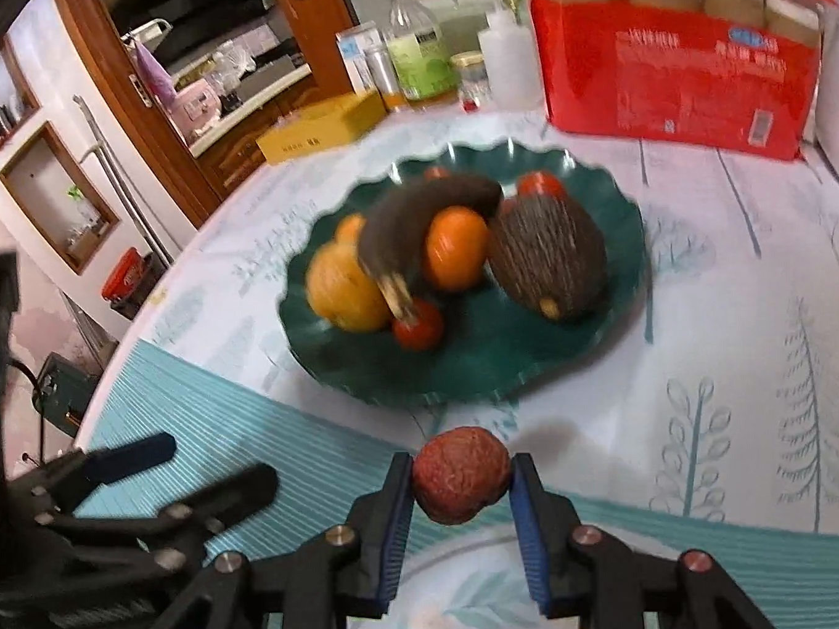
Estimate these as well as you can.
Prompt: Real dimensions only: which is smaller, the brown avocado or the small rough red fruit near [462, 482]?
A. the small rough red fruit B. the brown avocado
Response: A. the small rough red fruit

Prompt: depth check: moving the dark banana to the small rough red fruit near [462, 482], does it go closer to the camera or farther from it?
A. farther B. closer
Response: B. closer

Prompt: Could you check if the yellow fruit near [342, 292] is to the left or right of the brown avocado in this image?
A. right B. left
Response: B. left

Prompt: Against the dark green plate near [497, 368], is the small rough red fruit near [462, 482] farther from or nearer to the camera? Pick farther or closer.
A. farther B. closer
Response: B. closer

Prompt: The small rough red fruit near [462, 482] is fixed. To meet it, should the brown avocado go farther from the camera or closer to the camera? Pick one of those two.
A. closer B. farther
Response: A. closer

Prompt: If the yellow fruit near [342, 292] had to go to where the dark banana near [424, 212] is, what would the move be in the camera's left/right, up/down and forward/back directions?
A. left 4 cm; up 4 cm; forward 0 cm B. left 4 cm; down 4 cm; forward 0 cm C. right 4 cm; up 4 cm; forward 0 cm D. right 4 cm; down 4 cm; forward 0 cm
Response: C. right 4 cm; up 4 cm; forward 0 cm

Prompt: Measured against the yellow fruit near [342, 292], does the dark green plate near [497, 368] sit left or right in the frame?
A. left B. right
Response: B. right

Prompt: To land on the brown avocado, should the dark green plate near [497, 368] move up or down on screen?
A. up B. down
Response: A. up

